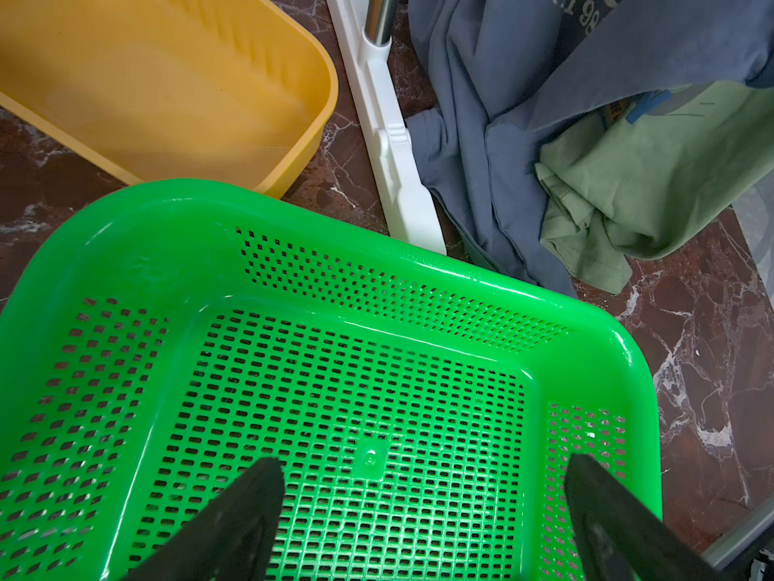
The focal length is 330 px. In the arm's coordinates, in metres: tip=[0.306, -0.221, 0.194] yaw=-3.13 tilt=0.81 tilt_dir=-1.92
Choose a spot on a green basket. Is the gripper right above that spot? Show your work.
Green basket: pixel (217, 329)
Going straight down, the gripper lands at: (345, 420)
Offset right in the image: about -0.096 m
Offset up in the image: about 0.061 m
Image right, in the arm's axes = (cos(yaw), sin(yaw)) = (cos(-3.13), sin(-3.13)) = (-1.000, -0.012)
Image up, in the arm's axes = (-sin(yaw), cos(yaw)) = (0.012, -1.000)
Move = offset right * image right + offset up * image up = -0.096 * (-1.000, -0.012) + 0.061 * (0.012, -1.000) = (0.097, -0.060) m
Goal = tip + move = (0.306, -0.221) + (0.097, -0.060) = (0.403, -0.281) m
Distance to move = sqrt(0.097^2 + (-0.060)^2) = 0.114 m
Lined up (within 0.02 m)? 0.114 >= 0.02, so no
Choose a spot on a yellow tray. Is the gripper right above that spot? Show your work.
Yellow tray: pixel (169, 87)
Going straight down, the gripper lands at: (345, 420)
Offset right in the image: about -0.157 m
Offset up in the image: about 0.243 m
Image right, in the arm's axes = (cos(yaw), sin(yaw)) = (cos(-3.13), sin(-3.13)) = (-1.000, -0.012)
Image up, in the arm's axes = (-sin(yaw), cos(yaw)) = (0.012, -1.000)
Move = offset right * image right + offset up * image up = -0.157 * (-1.000, -0.012) + 0.243 * (0.012, -1.000) = (0.160, -0.241) m
Goal = tip + move = (0.306, -0.221) + (0.160, -0.241) = (0.466, -0.462) m
Distance to move = sqrt(0.160^2 + (-0.241)^2) = 0.289 m
Lined up (within 0.02 m)? 0.289 >= 0.02, so no
